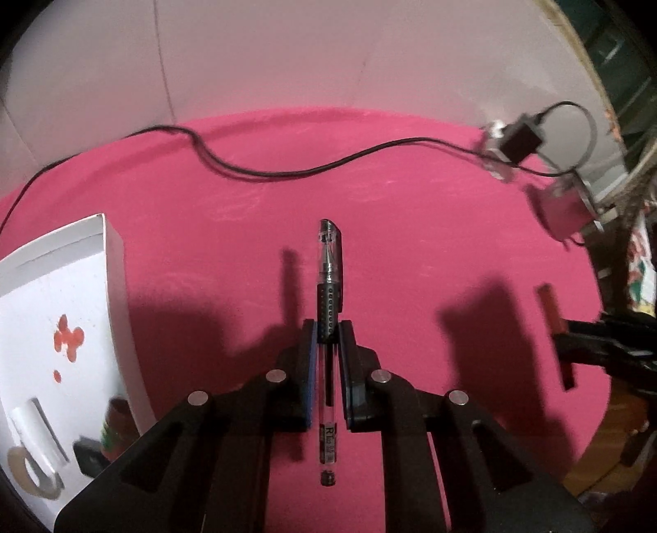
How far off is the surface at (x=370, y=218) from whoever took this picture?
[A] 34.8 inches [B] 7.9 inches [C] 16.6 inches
[B] 7.9 inches
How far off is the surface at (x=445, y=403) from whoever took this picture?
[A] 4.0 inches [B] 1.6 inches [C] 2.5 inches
[C] 2.5 inches
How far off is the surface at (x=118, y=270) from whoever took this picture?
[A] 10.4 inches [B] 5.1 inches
[B] 5.1 inches
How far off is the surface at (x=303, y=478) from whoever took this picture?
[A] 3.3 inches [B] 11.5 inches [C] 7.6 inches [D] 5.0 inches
[D] 5.0 inches
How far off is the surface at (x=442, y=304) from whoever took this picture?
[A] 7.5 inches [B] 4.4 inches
[A] 7.5 inches
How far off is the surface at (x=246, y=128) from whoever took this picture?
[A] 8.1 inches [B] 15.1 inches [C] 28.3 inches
[A] 8.1 inches
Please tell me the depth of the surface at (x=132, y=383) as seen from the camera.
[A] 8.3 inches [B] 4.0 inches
[B] 4.0 inches
